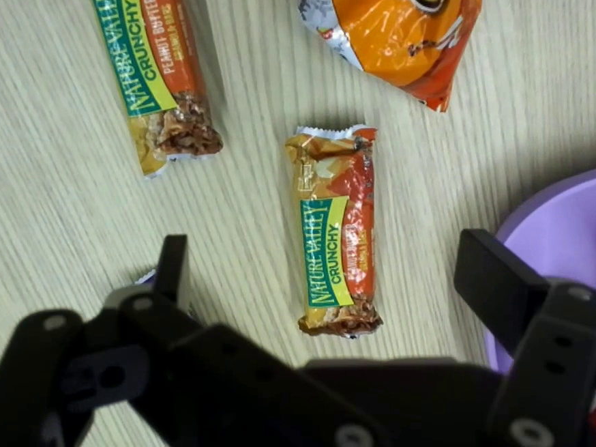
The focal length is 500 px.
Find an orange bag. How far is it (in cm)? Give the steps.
Pixel: (396, 30)
Opposite edges: (318, 33), (470, 33)
Size in the image = 470 − 318 = 152 px
True size ≈ 6.2 cm
Depth = focal length × true size / size in the image = 500 × 6.2 / 152 = 20.4 cm
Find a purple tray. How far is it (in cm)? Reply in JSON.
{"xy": [573, 229], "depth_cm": 27.6}
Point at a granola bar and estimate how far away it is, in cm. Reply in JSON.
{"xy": [338, 249], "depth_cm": 26.3}
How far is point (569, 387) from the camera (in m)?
0.083
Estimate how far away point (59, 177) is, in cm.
28.3
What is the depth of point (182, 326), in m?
0.108
